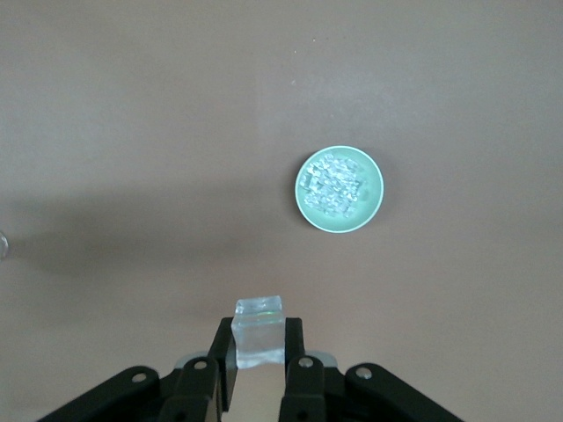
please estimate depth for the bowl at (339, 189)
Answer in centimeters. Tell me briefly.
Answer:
Measured from the camera, the bowl at (339, 189) is 54.7 centimetres away.
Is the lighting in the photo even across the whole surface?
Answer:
No, a soft dark shadow falls across the left side of the surface.
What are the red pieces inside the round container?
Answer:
They're not red; they're clear, cube-like pieces
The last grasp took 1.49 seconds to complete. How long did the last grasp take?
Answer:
1.49 seconds
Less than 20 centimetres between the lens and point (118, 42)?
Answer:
No
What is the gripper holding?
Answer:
A clear, see-through block
